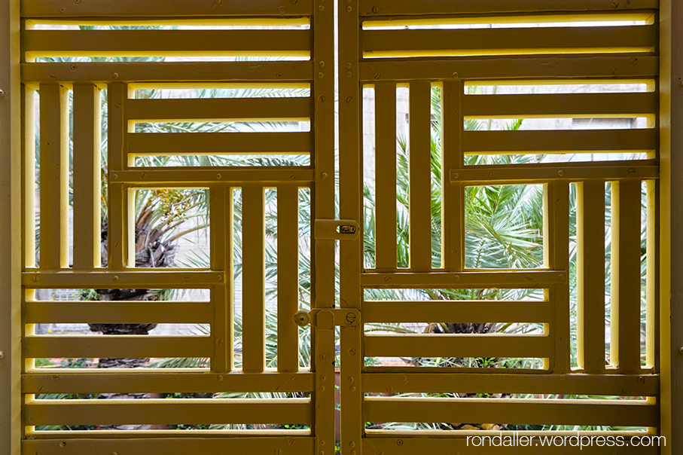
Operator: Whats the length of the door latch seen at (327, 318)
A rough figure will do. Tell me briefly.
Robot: The estimated length of the door latch seen at (327, 318) is 15 cm.
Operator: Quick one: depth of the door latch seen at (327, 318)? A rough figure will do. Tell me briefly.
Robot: The distance between the lens and the door latch seen at (327, 318) is 109 cm.
